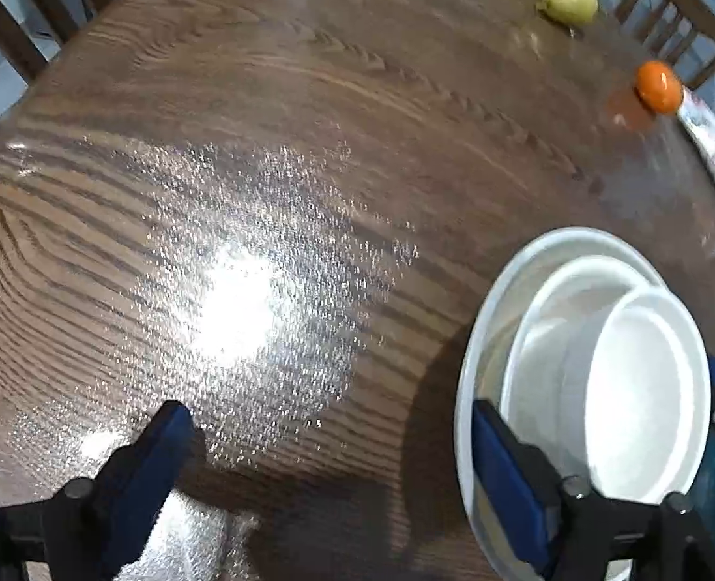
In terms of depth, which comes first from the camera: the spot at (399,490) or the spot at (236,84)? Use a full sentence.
Looking at the spot at (399,490) and the spot at (236,84), what sits nearer the lens is the spot at (399,490).
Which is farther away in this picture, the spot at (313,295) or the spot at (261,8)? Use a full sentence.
Between the spot at (313,295) and the spot at (261,8), the object deeper in the scene is the spot at (261,8).
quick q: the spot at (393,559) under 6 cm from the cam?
no
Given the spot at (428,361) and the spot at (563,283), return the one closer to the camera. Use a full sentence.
Of the spot at (428,361) and the spot at (563,283), the one in front from the camera's view is the spot at (563,283).
